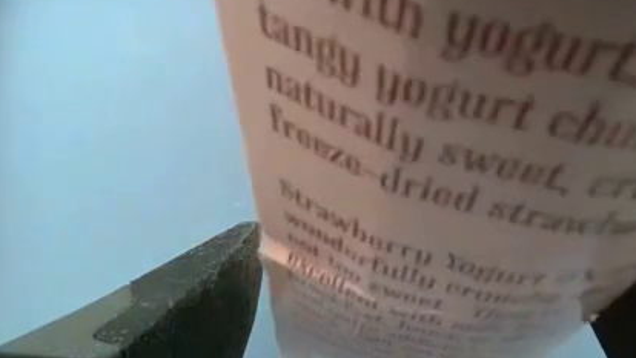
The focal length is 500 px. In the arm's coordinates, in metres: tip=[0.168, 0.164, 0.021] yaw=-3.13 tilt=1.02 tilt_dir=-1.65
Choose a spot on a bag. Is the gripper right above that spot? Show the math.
Bag: at (487, 109)
Where the gripper would land: (387, 307)
Error right in the picture ~ -0.007 m (measured in the arm's xy plane; from this camera angle, the point appears right of the landing spot)
Error up in the picture ~ -0.020 m (measured in the arm's xy plane; from this camera angle, the point appears above the landing spot)
Picture right, in the arm's axes = (cos(yaw), sin(yaw)) = (cos(-3.13), sin(-3.13)) = (-1.000, -0.012)
Picture up, in the arm's axes = (-sin(yaw), cos(yaw)) = (0.012, -1.000)
Move = error right * picture right + error up * picture up = -0.007 * (-1.000, -0.012) + (-0.020) * (0.012, -1.000) = (0.007, 0.020) m
New position = tip + move = (0.168, 0.164) + (0.007, 0.020) = (0.175, 0.184) m
Length of the move = sqrt(0.007**2 + 0.020**2) = 0.021 m
Lined up (within 0.02 m)? 0.021 >= 0.02, so no
